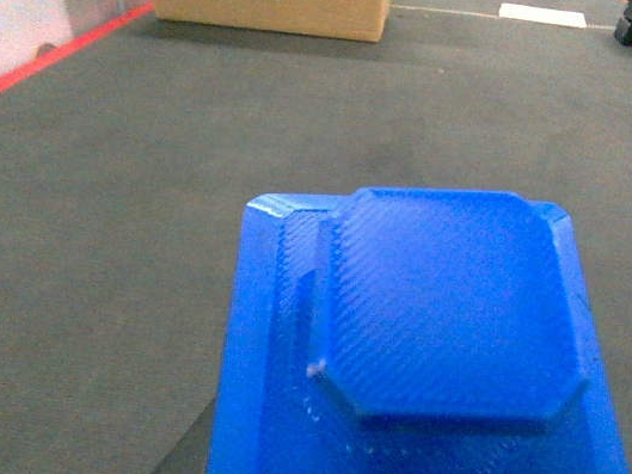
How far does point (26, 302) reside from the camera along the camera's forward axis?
14.47 inches

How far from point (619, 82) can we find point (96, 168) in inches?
35.02

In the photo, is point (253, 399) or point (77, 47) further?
point (77, 47)

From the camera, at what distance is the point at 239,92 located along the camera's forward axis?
2.417 feet

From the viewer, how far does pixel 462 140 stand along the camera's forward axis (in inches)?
25.09

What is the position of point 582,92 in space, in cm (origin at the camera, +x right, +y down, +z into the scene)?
(45.9, -24.9, 82.2)

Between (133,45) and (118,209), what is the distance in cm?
54.0

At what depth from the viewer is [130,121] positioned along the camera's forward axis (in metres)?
0.643

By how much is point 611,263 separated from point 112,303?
432 mm

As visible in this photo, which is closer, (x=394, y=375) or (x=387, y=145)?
(x=394, y=375)

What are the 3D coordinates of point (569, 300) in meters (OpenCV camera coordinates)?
(0.033, 0.008, 0.061)

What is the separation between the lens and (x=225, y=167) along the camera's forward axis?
548 mm

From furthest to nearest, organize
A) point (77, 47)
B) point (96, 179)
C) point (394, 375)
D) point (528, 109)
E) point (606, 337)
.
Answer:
point (77, 47)
point (528, 109)
point (96, 179)
point (606, 337)
point (394, 375)

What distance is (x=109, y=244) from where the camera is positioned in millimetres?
430

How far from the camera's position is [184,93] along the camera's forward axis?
2.374ft

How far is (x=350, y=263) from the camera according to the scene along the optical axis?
6.6 centimetres

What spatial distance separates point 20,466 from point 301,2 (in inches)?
35.71

